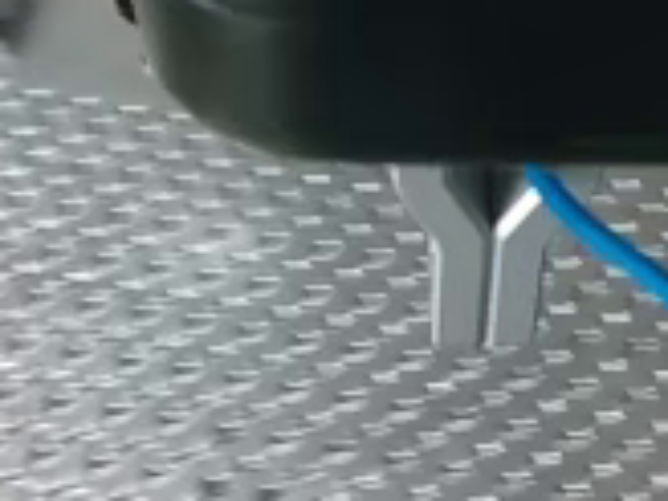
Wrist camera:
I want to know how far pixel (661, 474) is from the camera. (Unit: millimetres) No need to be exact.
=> 419
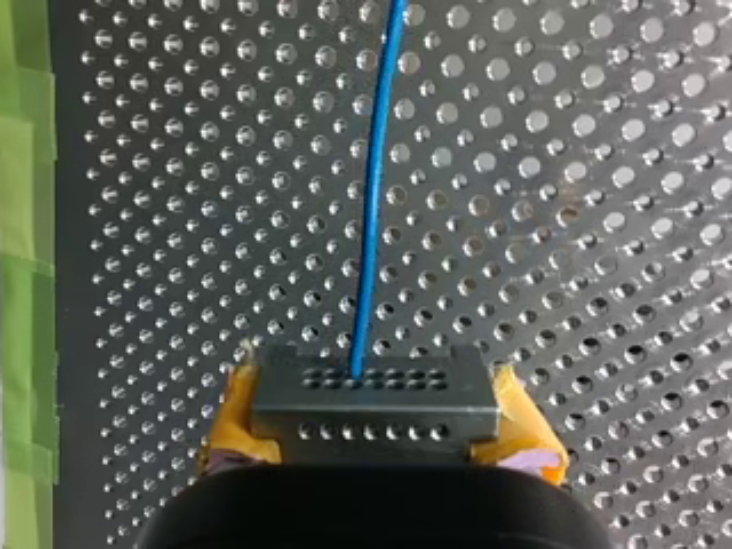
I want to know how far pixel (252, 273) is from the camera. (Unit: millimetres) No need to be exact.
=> 368
